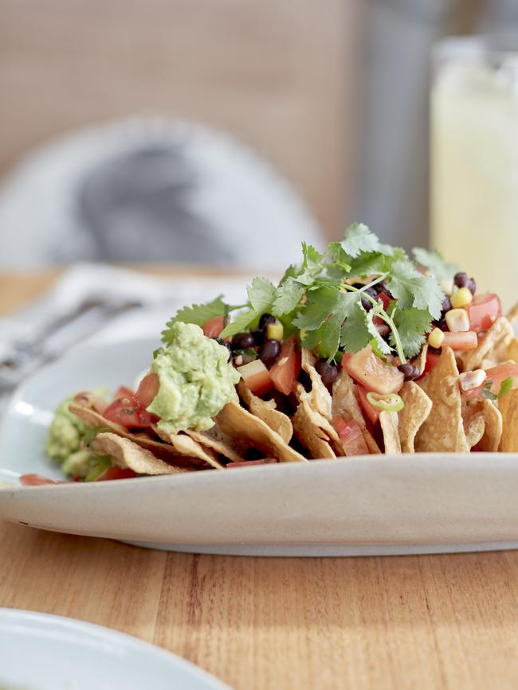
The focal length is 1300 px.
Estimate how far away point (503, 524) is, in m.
0.521
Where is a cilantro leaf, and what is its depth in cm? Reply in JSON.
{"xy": [196, 314], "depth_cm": 61.3}
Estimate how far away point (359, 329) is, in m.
0.556
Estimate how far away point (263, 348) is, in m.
0.575
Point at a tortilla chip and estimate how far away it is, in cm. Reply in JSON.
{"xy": [124, 433], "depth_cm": 56.2}
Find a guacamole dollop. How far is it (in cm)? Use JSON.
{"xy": [191, 380], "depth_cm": 54.1}
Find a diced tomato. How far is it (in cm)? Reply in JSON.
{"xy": [287, 366], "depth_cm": 57.2}
